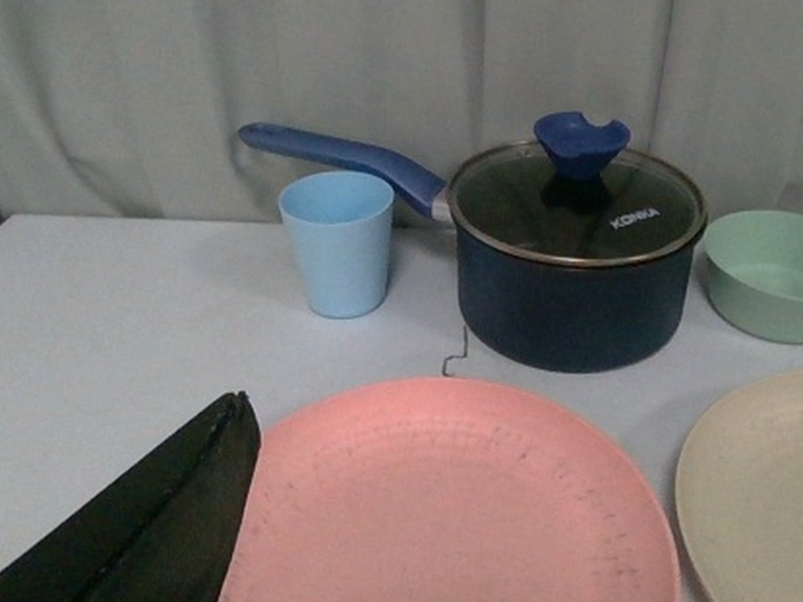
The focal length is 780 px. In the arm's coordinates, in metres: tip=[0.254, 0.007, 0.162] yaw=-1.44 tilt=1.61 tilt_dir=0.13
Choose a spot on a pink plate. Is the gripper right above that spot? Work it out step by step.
Pink plate: at (449, 535)
Spot straight below the gripper: below the image
Offset right in the image ≈ -0.017 m
Offset up in the image ≈ 0.193 m
Image right, in the arm's axes = (cos(yaw), sin(yaw)) = (cos(-1.44), sin(-1.44)) = (0.130, -0.991)
Image up, in the arm's axes = (-sin(yaw), cos(yaw)) = (0.991, 0.130)
Move = offset right × image right + offset up × image up = -0.017 × (0.130, -0.991) + 0.193 × (0.991, 0.130) = (0.189, 0.042) m
Target = tip + move = (0.254, 0.007) + (0.189, 0.042) = (0.443, 0.049) m
Distance to move = √(0.189² + 0.042²) = 0.194 m
Lined up (within 0.02 m)? 0.194 ≥ 0.02, so no
